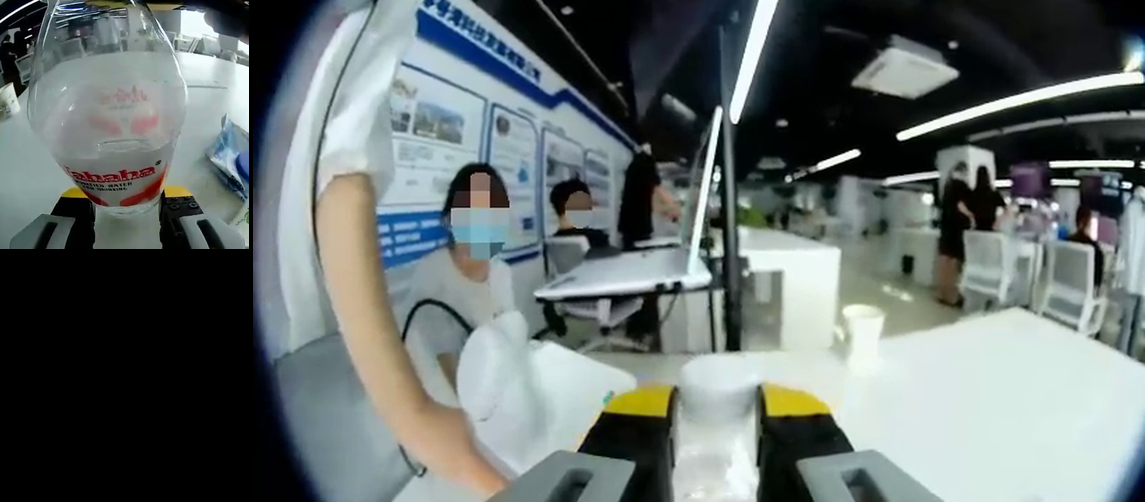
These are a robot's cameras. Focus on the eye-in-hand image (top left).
The camera is separated from the spot at pixel [109, 209] by 80 millimetres.
The estimated depth of the spot at pixel [14, 138] from the camera is 209 millimetres.
Relative to the camera, the spot at pixel [227, 63] sits at a depth of 733 millimetres.
The spot at pixel [181, 30] has a depth from the camera of 3105 millimetres.
Going straight from the spot at pixel [17, 81] to the spot at pixel [14, 138] covers 2973 millimetres.
